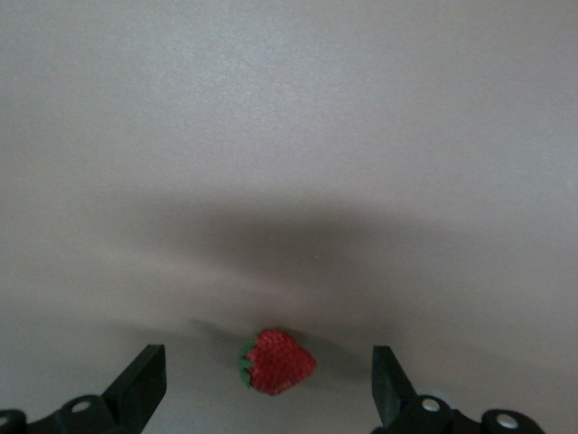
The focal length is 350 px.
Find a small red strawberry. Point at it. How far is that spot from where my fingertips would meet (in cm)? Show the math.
Where the fingertips would meet: at (269, 353), depth: about 16.4 cm
Small red strawberry: at (274, 363), depth: about 17.0 cm
Ahead = object depth - fingertip depth = 17.0 - 16.4 = 0.6 cm
Right of the fingertips: about 0.2 cm
Down from the fingertips: about 0.7 cm
Straight-line distance = sqrt(ahead^2 + right^2 + down^2) = sqrt(0.6^2 + 0.2^2 + 0.7^2) = 0.9 cm
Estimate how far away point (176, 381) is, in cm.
19.3
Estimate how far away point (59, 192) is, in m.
0.173
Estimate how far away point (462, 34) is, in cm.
16.4
